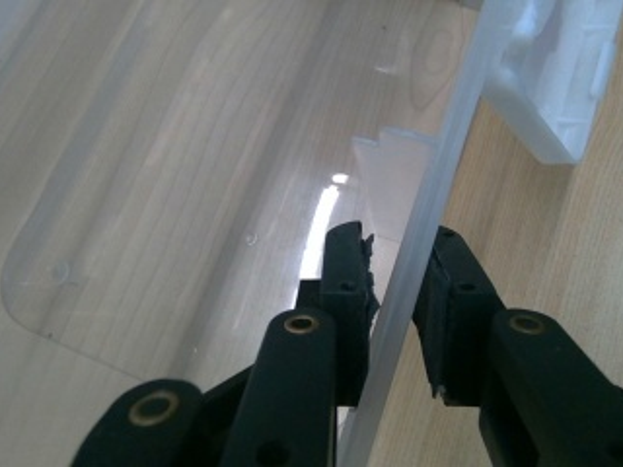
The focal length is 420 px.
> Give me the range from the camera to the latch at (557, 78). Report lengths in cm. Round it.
About 12 centimeters from the camera.
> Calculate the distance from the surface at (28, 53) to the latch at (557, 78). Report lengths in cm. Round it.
Estimated: 26 centimeters.
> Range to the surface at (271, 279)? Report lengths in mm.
I'd estimate 183 millimeters.
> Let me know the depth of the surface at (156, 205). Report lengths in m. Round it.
About 0.20 meters from the camera.
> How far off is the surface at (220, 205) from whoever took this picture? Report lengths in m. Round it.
Estimated at 0.20 meters.
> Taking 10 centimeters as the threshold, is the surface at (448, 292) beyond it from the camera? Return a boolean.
false
